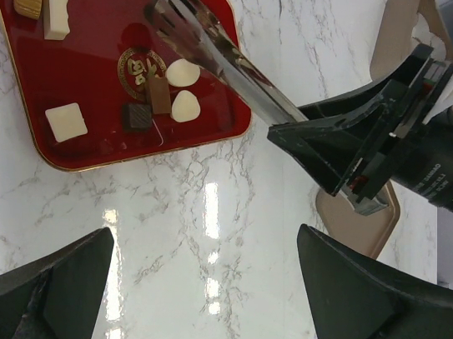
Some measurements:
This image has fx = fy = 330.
### If I nudge the white square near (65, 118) horizontally to increase its separation from the gripper, does it move left or right?
Left

### To measure how far the white square is from the gripper, holding the tape's zero end at the white square, which way would the tape run as seen from the camera, left or right?
Right

